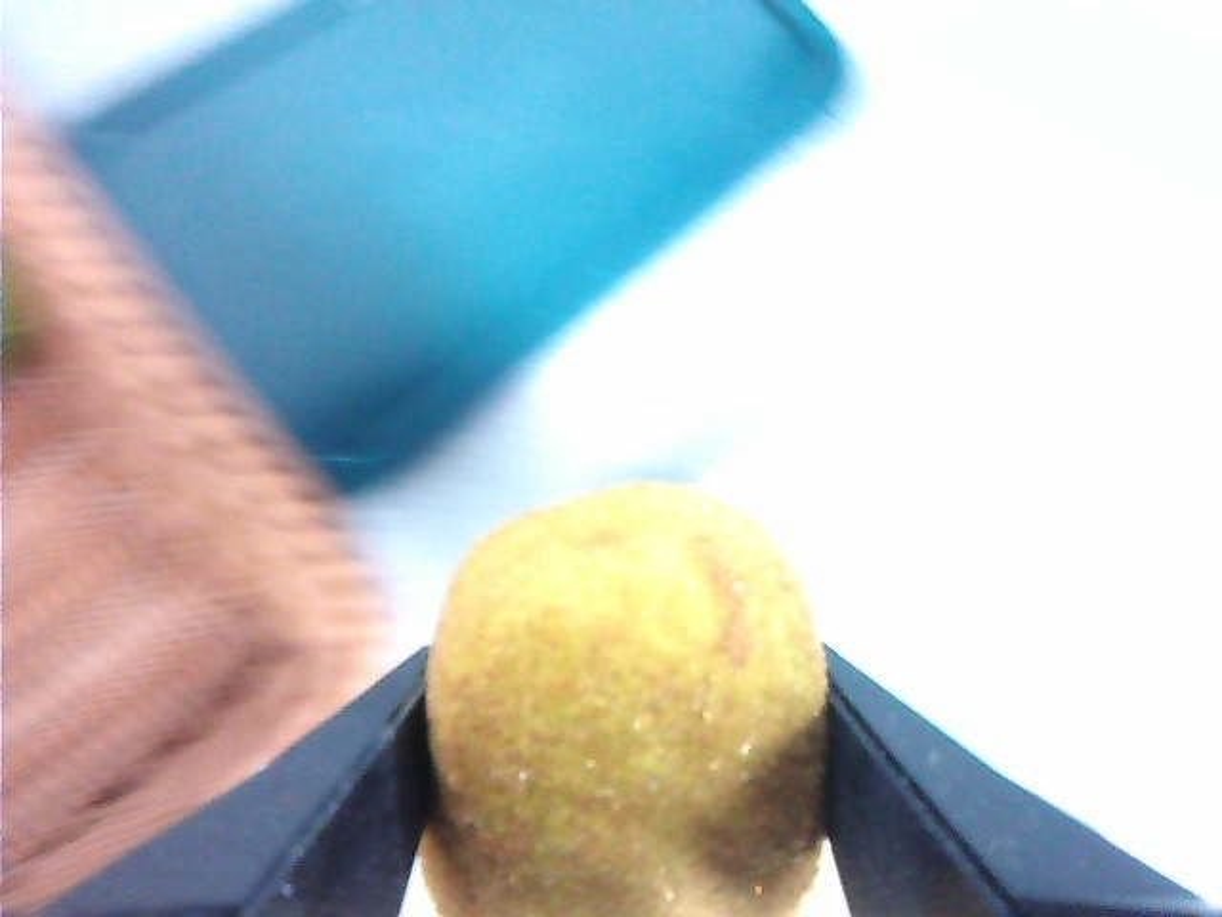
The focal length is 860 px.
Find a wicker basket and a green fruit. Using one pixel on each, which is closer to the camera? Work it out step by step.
Wicker basket: pixel (193, 616), depth ≈ 25.8 cm
Green fruit: pixel (631, 673), depth ≈ 8.8 cm
Comparison: 8.8 < 25.8
Closer to the camera: green fruit
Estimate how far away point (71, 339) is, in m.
0.247
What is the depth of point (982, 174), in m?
0.352
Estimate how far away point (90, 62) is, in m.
0.296
